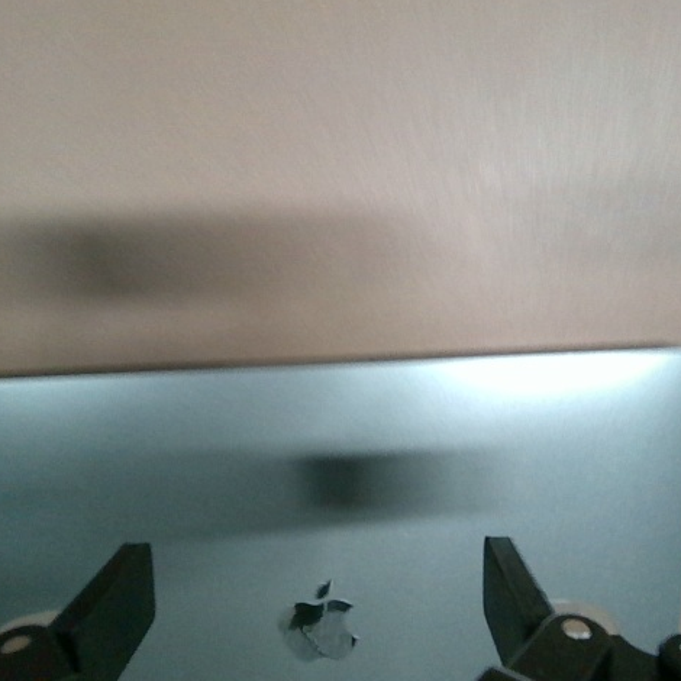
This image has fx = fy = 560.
For the TCP to aim directly at the dark apple logo located at (x=319, y=628), the required in-plane correction is 1 cm left and 6 cm down.
To be level with the dark apple logo located at (x=319, y=628), the gripper must still advance 6 cm.
